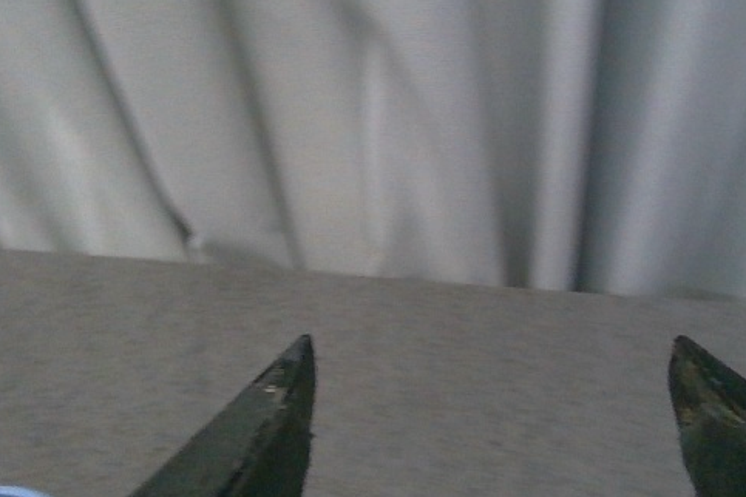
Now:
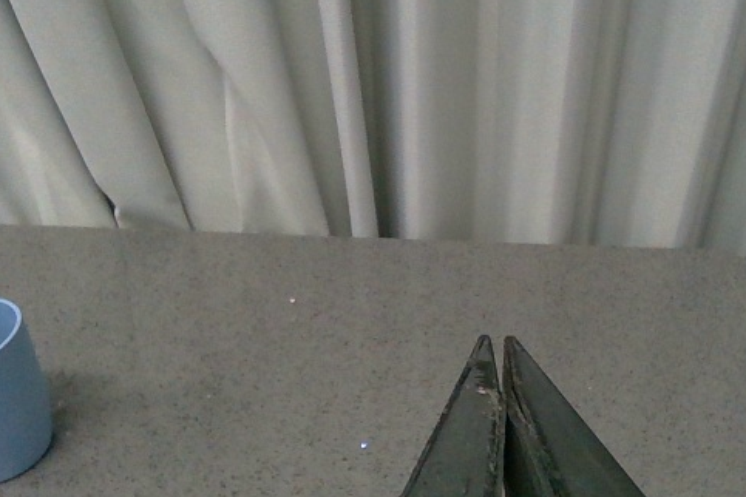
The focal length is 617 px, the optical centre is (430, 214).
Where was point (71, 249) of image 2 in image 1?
[130, 296]
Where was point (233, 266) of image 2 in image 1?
[371, 334]
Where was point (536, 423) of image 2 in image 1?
on the gripper
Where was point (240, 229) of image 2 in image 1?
[371, 271]
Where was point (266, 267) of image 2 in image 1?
[421, 339]
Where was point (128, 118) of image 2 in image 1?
[220, 107]
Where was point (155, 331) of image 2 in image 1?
hidden
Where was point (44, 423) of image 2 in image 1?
out of view
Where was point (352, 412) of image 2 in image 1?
out of view
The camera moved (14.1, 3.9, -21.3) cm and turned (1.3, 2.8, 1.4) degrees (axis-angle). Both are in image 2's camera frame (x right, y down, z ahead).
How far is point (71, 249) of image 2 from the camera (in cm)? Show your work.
In image 1: (130, 296)
Lens distortion: small
Corrected for the turn = (130, 296) rotated by (-1.3, -2.8, -1.4) degrees = (93, 320)
Parallax in y = 320 − 249 = 71 px
Pixels from centre = 320 − 214 = 106 px
Depth = (focal length × move down − pixels from centre × move ahead) / parallax = (617 × 3.9 − 106 × (-21.3)) / 71 = (2406.3 − (-2257.8)) / 71 = 4664.1 / 71 = 65.7 cm
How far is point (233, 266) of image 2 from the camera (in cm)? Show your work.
In image 1: (371, 334)
Lens distortion: small
Corrected for the turn = (371, 334) rotated by (-1.3, -2.8, -1.4) degrees = (343, 351)
Parallax in x = 343 − 233 = 110 px
Pixels from centre = 343 − 430 = -87 px
Depth = (focal length × move right − pixels from centre × move ahead) / parallax = (617 × 14.1 − (-87) × (-21.3)) / 110 = (8699.7 − 1853.1) / 110 = 6846.6 / 110 = 62.2 cm
